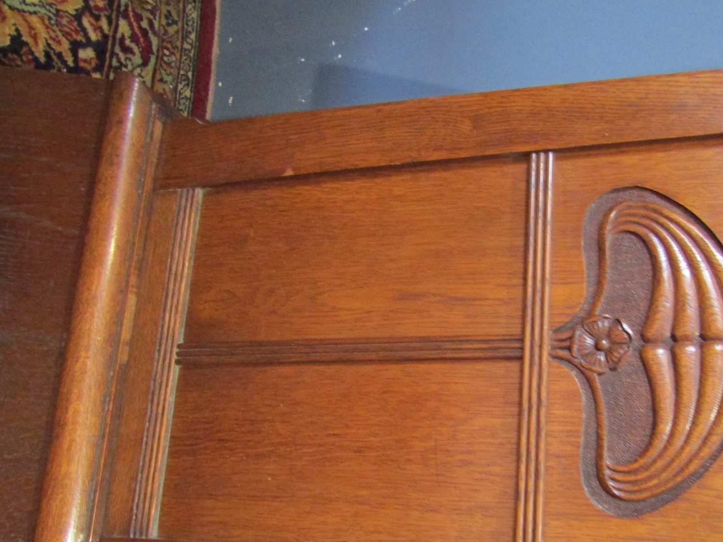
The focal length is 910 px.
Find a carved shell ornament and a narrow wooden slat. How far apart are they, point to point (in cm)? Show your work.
Carved shell ornament: at (658, 350), depth ≈ 65.4 cm
Narrow wooden slat: at (518, 120), depth ≈ 70.6 cm
Gap across the image ≈ 20.4 cm
Depth gap = 70.6 − 65.4 = 5.2 cm
Straight-line distance = √(gap across the image² + depth gap²) = √(20.4² + 5.2²) = 21.1 cm
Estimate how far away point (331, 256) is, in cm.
73.4
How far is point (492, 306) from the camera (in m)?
0.69
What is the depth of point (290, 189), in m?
0.76
